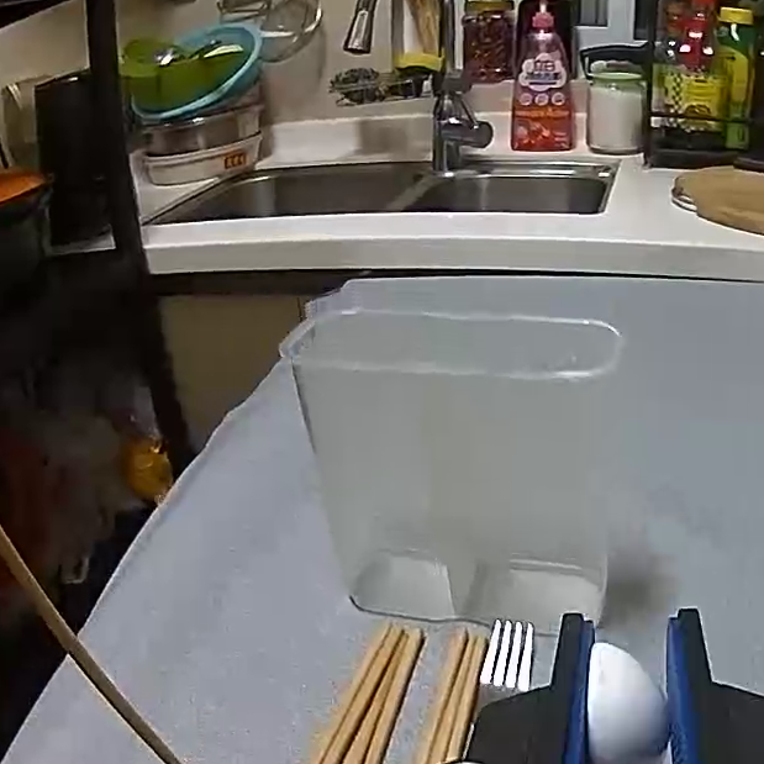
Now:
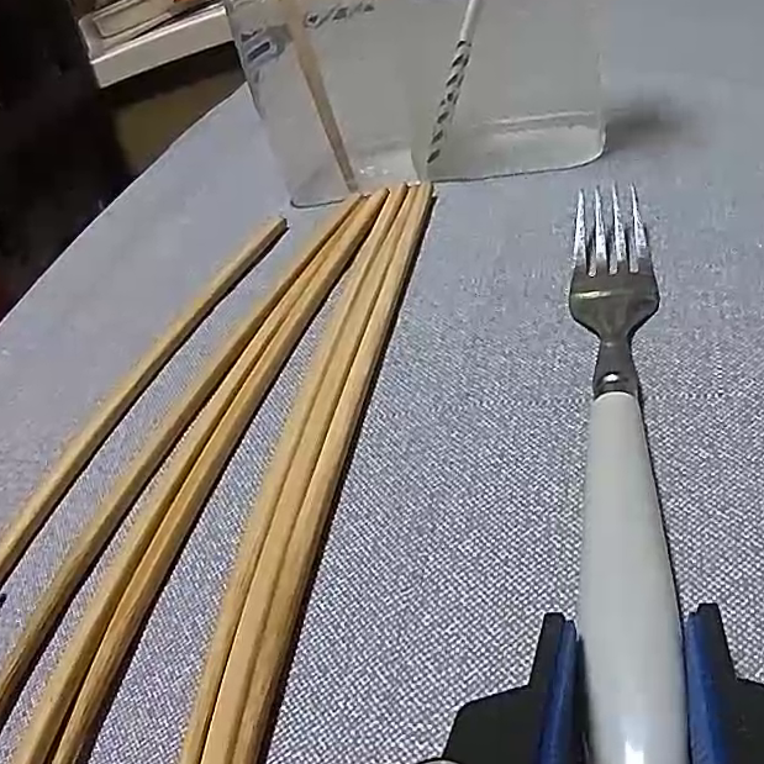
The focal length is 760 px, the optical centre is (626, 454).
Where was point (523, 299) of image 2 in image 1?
out of view
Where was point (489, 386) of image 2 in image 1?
out of view
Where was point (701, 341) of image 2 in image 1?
out of view
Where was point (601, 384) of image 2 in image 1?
out of view
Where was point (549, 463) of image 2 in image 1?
out of view
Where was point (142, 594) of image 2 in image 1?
out of view
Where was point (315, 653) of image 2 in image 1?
out of view
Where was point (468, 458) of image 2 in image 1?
out of view
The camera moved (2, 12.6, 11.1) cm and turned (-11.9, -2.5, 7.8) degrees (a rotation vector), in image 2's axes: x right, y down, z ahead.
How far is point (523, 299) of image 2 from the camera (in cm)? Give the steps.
Same point in image 1: out of view, so can't triangulate
Depth by eye ≈ 21.7 cm
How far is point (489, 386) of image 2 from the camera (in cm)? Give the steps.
Same point in image 1: out of view, so can't triangulate
Depth by eye ≈ 18.9 cm
